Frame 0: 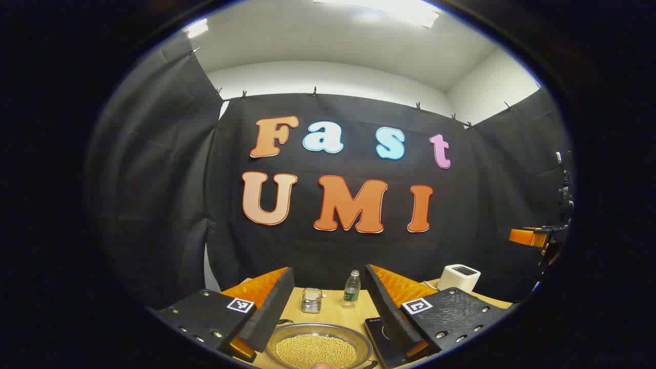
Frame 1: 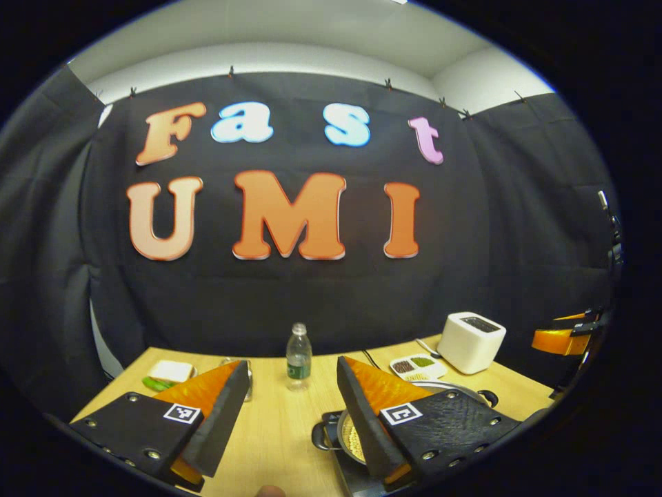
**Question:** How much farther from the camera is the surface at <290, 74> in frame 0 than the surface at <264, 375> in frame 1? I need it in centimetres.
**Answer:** 74.0 cm

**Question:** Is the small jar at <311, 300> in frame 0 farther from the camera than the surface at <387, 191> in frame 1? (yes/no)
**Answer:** no

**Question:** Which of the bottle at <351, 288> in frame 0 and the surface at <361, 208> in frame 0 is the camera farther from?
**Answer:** the surface at <361, 208> in frame 0

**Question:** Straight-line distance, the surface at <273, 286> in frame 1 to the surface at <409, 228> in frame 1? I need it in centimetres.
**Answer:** ~57.1 cm

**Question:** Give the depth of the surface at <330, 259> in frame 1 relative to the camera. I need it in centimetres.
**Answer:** ~76.3 cm

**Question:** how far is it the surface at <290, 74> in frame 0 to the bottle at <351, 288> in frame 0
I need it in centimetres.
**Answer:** ~197.5 cm

